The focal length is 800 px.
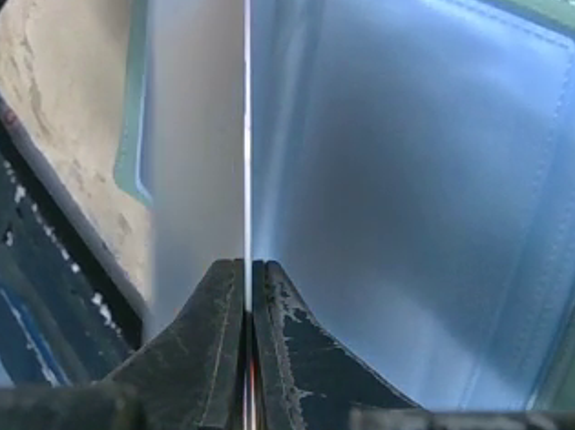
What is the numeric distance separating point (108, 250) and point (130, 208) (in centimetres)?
3.4

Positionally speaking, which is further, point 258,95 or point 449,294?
point 258,95

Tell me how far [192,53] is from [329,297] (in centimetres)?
6.5

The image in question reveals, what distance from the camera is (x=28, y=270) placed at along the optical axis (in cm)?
34.4

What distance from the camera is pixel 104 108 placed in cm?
26.1

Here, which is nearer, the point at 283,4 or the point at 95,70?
the point at 283,4

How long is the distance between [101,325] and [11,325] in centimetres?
9.4

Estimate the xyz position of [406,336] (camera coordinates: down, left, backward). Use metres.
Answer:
(0.024, -0.024, -0.163)

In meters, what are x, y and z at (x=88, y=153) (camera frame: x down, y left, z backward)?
(-0.022, 0.071, -0.280)

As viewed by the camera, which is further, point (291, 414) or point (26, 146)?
point (26, 146)

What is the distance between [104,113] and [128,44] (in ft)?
0.12

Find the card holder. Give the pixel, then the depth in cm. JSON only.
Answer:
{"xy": [495, 153], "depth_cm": 13.5}

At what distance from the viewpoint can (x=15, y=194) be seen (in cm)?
33.7

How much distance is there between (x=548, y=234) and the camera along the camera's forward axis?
132 mm

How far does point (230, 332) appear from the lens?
104 mm

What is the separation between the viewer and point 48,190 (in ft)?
1.08

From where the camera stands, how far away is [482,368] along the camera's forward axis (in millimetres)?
150

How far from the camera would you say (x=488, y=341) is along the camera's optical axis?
0.482ft
